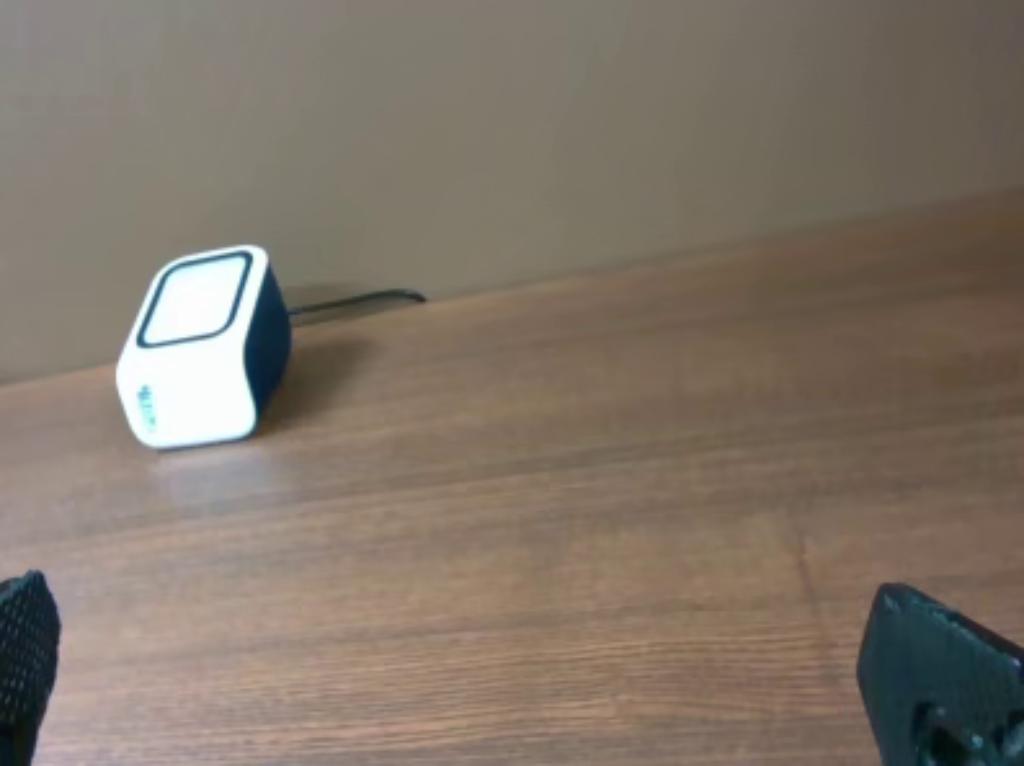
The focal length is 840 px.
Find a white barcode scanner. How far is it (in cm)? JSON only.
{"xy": [205, 352], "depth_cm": 51.1}
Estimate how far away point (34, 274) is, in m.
0.667
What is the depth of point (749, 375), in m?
0.451
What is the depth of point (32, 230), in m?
0.650
